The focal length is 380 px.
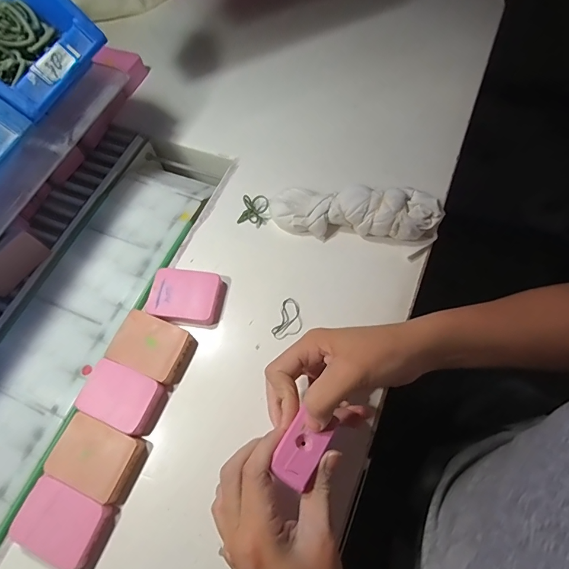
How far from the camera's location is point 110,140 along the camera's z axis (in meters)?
0.522

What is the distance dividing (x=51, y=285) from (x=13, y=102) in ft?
0.601

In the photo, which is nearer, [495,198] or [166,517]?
[166,517]

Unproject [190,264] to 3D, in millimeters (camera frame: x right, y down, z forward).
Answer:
(-105, -22, 431)

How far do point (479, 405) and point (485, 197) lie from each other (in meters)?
0.740

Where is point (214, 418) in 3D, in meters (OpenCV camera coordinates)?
(-0.065, 0.126, 0.361)

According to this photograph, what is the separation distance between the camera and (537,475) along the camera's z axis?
241 millimetres

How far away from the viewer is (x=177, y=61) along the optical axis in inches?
23.04

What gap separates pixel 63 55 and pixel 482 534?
526mm

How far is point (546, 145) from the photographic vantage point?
1246mm

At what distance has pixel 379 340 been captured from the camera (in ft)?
0.898

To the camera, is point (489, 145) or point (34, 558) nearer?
point (34, 558)

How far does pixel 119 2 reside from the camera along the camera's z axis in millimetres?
625

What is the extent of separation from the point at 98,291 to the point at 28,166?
13.6cm

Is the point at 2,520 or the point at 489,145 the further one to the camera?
the point at 489,145

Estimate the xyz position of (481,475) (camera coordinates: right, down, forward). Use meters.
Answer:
(0.164, 0.158, 0.319)

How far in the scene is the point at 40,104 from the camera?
1.153 feet

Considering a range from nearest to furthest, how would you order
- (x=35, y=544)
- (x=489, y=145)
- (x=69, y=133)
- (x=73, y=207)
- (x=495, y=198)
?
(x=35, y=544)
(x=69, y=133)
(x=73, y=207)
(x=495, y=198)
(x=489, y=145)

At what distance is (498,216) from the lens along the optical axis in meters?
0.998

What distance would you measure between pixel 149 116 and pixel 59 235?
210 mm

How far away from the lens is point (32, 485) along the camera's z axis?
0.330m

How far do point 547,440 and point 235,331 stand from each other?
0.269 meters

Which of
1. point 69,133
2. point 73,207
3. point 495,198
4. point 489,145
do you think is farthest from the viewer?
point 489,145
